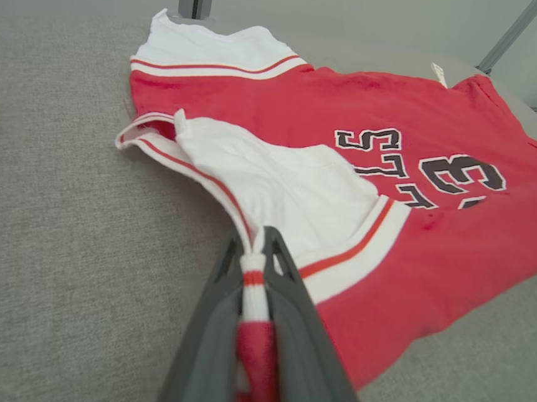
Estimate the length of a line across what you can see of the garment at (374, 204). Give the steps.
Real span ≈ 29.3 cm
Edge pixels: (130, 65), (513, 284)
Span in pixels = √((513 − 130)² + (284 − 65)²) = 441 px
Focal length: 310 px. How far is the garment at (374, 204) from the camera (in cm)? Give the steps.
Depth = focal length × real span ÷ span in pixels = 310 × 29.3 ÷ 441 = 20.6 cm
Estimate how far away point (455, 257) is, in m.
0.18
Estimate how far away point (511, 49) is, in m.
0.99
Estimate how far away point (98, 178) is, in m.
0.16
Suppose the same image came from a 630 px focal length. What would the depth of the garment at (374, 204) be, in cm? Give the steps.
Depth = focal length × real span ÷ span in pixels = 630 × 29.3 ÷ 441 = 41.9 cm
